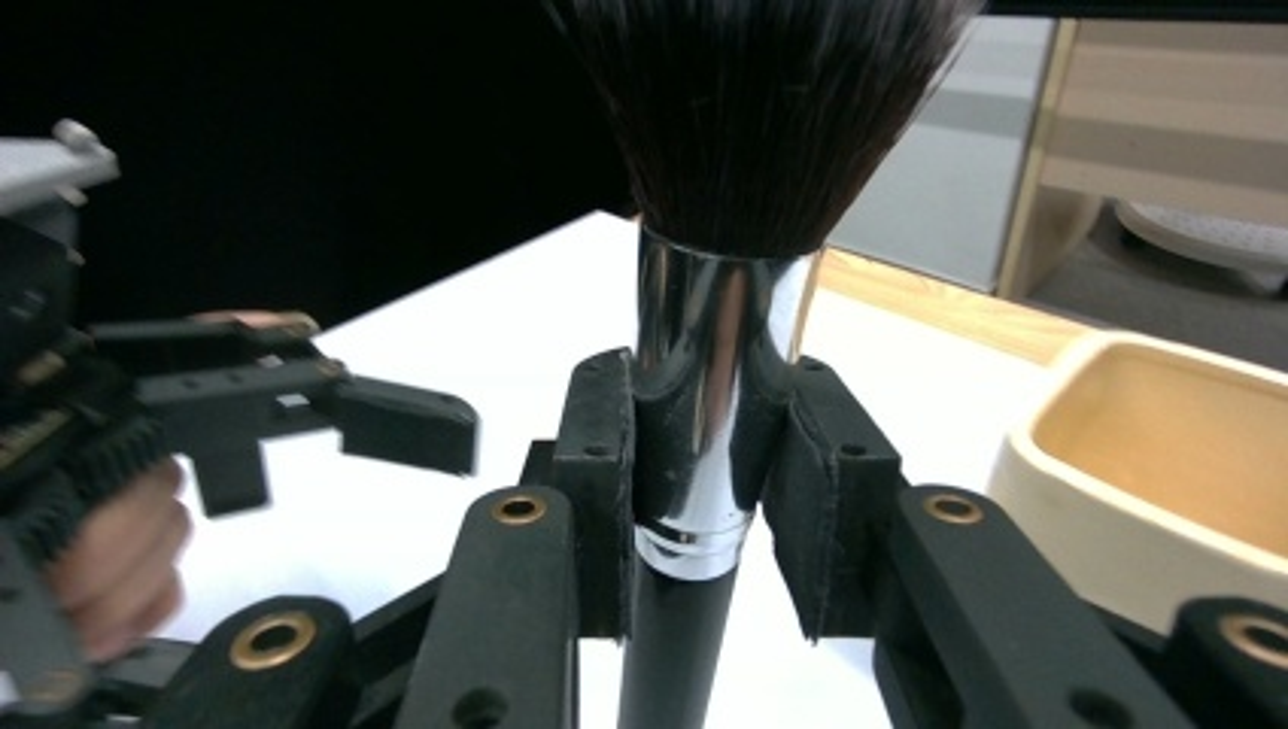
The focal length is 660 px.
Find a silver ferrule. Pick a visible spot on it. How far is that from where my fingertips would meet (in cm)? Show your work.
Where the fingertips would meet: at (694, 402), depth ≈ 11.2 cm
Silver ferrule: at (721, 302), depth ≈ 7.6 cm
Forward = object depth - fingertip depth = 7.6 - 11.2 = -3.6 cm
Right of the fingertips ≈ 0.0 cm
Down from the fingertips ≈ -1.4 cm
Distance = √(forward² + right² + down²) = √((-3.6)² + 0.0² + (-1.4)²) = 3.9 cm
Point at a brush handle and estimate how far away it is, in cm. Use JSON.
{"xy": [681, 609], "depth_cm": 10.7}
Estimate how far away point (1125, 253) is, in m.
1.662
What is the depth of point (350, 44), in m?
0.964
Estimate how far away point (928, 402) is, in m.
0.365
